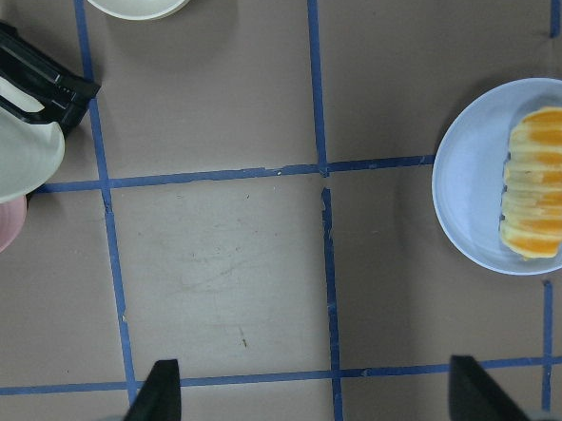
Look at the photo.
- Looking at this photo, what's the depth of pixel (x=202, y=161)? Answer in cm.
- 48.0 cm
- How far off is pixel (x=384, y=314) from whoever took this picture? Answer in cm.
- 50.4 cm
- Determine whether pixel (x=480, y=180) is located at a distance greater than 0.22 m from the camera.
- yes
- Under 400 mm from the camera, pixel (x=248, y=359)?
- no
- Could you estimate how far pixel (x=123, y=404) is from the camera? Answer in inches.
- 20.9 in
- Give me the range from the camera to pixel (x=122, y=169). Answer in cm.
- 48.4 cm
